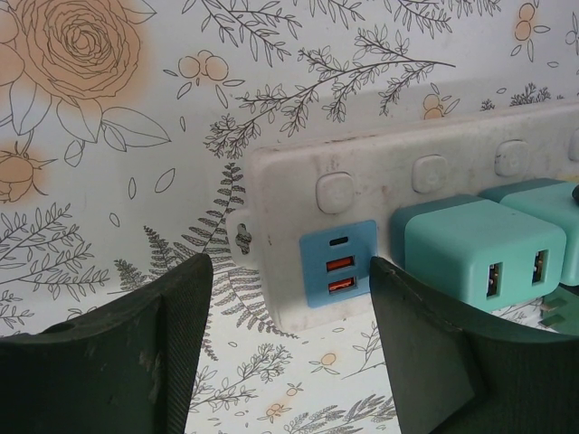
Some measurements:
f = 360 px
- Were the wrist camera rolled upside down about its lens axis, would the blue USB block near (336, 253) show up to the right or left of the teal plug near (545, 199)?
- Right.
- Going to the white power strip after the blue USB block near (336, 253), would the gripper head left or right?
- Right.
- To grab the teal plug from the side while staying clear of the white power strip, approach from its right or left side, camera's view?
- Right.
